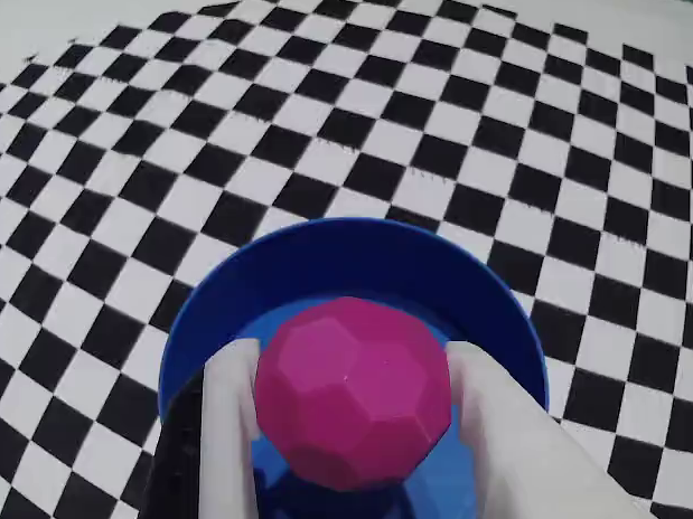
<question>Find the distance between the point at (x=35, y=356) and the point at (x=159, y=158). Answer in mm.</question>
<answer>Approximately 96 mm.</answer>
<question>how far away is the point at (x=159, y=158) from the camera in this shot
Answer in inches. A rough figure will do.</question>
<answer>It's 9 in away.</answer>
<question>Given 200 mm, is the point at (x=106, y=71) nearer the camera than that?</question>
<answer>No</answer>
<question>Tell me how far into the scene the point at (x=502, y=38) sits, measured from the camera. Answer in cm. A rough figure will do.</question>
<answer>About 28 cm from the camera.</answer>
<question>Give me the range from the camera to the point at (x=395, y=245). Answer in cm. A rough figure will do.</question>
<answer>Around 18 cm.</answer>
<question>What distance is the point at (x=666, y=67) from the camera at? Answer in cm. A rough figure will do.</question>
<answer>It's 28 cm away.</answer>
